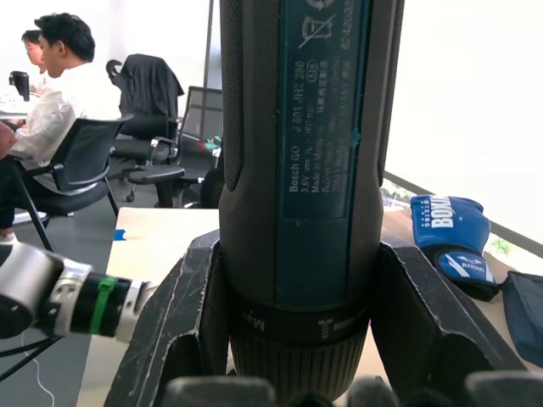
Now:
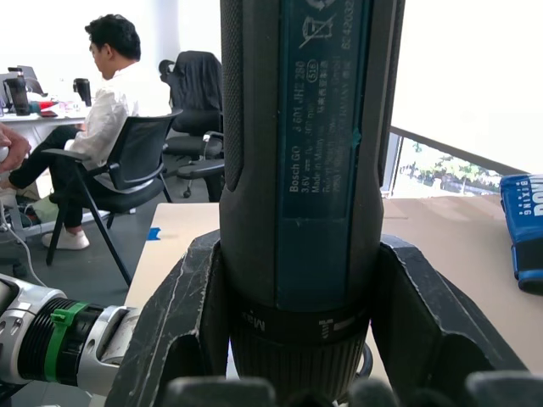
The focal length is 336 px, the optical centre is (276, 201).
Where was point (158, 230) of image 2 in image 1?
[123, 231]
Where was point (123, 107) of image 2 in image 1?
[71, 107]
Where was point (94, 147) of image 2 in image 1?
[36, 146]
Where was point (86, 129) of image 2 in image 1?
[28, 126]
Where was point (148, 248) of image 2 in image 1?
[115, 247]
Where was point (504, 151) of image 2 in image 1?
[419, 174]
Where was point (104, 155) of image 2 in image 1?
[47, 155]
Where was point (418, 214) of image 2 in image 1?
hidden
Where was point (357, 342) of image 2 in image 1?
on the gripper
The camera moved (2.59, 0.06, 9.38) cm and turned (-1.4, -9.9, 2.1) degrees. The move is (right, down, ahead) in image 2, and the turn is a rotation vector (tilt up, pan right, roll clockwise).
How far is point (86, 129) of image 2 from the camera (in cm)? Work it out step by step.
In image 1: (28, 126)
Lens distortion: too large to triangulate
Depth by eye ≈ 141.0 cm
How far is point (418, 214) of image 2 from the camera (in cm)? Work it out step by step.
In image 1: hidden, so can't triangulate
Depth by eye ≈ 65.7 cm
